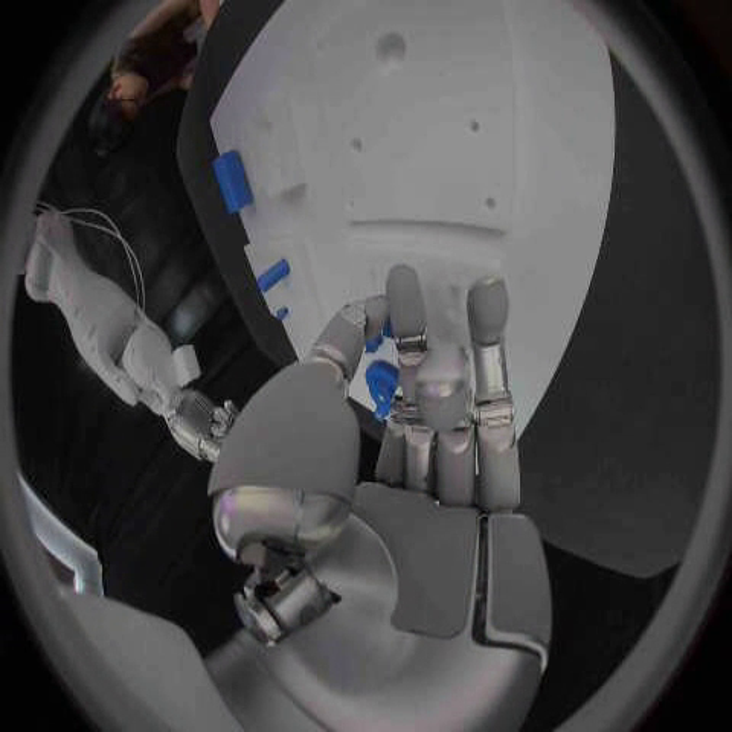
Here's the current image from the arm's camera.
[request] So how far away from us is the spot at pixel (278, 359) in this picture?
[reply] 21.1 inches
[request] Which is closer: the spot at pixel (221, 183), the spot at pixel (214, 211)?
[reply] The spot at pixel (221, 183)
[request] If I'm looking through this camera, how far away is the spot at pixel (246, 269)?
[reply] 13.0 inches
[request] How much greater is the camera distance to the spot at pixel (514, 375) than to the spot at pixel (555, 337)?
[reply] 1.3 inches
